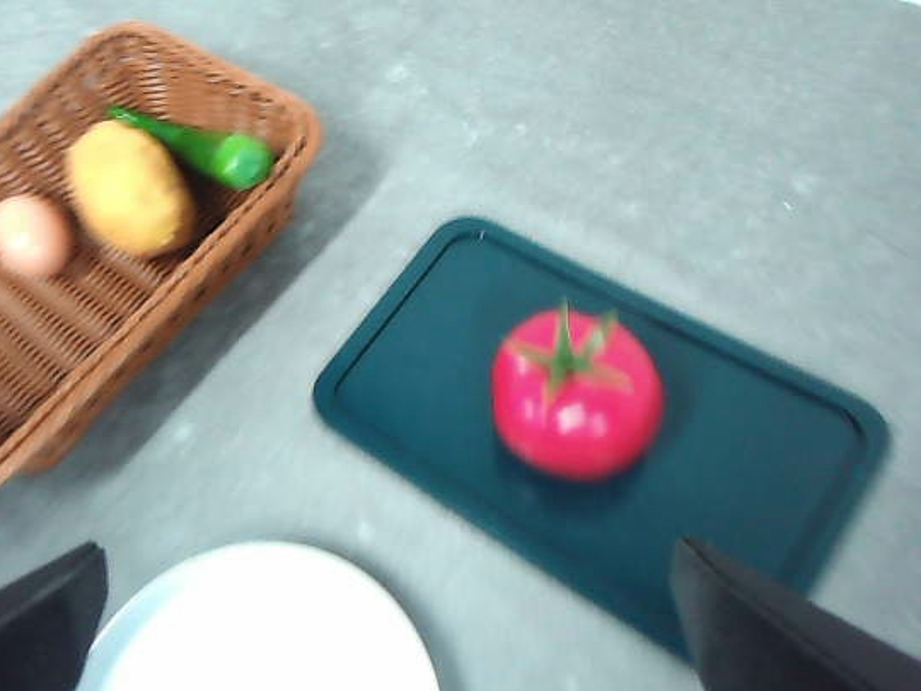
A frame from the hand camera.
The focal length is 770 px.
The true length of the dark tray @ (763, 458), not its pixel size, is 26.2 centimeters.
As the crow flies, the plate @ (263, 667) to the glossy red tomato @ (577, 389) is 20.3 centimeters.
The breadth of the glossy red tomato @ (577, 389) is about 7.6 centimeters.
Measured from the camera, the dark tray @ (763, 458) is 38.6 centimeters away.
